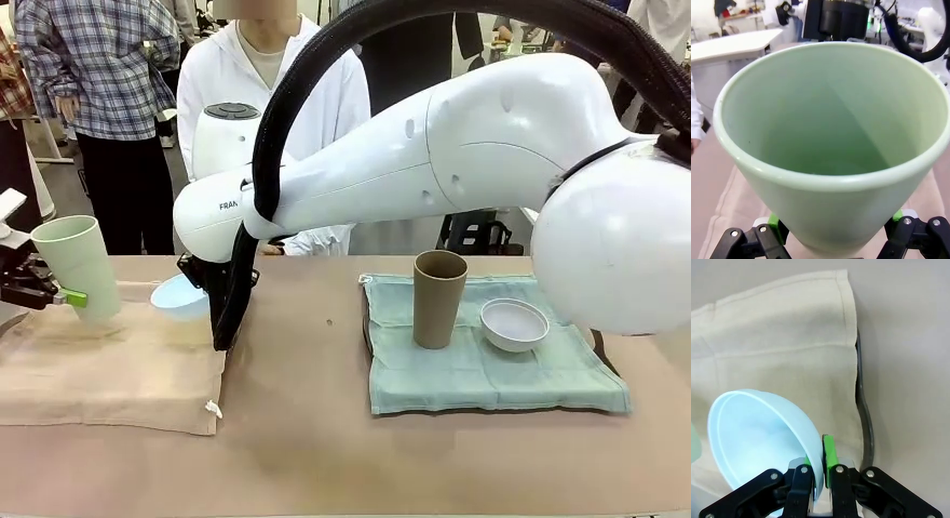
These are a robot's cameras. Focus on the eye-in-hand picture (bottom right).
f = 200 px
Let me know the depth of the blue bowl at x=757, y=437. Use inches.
6.7 inches
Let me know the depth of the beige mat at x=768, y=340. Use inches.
8.7 inches
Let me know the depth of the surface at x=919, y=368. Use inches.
7.4 inches
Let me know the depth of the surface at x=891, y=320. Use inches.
7.3 inches
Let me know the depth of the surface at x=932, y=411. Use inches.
7.6 inches
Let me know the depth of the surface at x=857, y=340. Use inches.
7.5 inches
